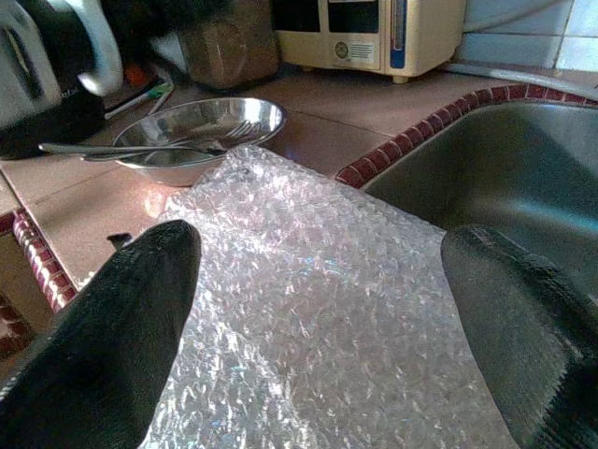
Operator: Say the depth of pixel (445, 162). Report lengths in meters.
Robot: 0.401 m or so.
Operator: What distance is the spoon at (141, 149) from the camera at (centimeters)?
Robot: Close to 32.9 cm.
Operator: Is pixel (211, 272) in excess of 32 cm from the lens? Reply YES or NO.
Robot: NO.
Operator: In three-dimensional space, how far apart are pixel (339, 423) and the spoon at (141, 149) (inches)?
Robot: Just about 11.3 in.
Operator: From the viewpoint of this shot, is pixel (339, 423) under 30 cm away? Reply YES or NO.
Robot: YES.
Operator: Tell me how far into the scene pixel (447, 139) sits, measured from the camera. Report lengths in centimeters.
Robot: It's 39.0 cm away.
